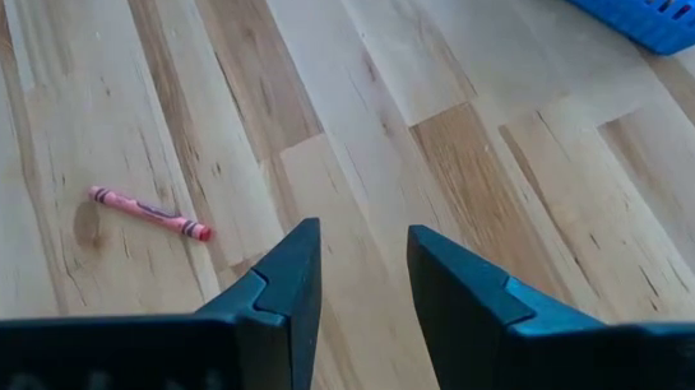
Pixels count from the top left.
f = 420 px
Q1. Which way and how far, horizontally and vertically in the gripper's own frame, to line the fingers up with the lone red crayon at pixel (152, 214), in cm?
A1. It's 11.6 centimeters to the left and 5.3 centimeters down in the gripper's frame.

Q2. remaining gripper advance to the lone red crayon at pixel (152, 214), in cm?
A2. Estimated 11.7 centimeters.

